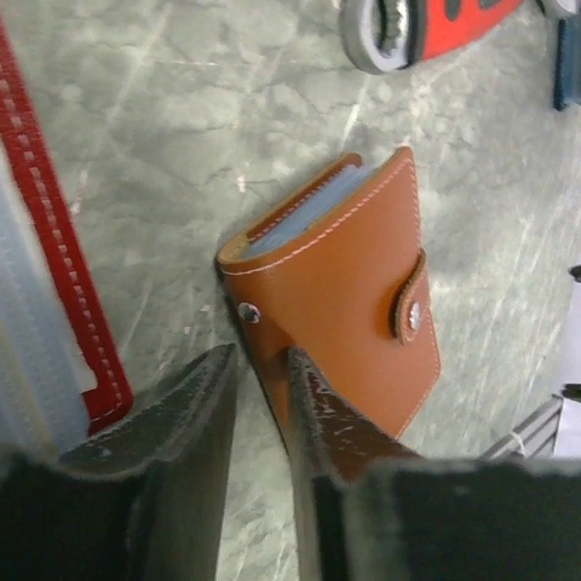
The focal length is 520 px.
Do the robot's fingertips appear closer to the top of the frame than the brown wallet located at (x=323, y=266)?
No
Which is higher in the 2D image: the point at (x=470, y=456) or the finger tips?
The finger tips
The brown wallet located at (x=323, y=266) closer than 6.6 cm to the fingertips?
Yes
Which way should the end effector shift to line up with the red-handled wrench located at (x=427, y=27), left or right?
right
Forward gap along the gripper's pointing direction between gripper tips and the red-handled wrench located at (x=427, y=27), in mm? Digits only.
105
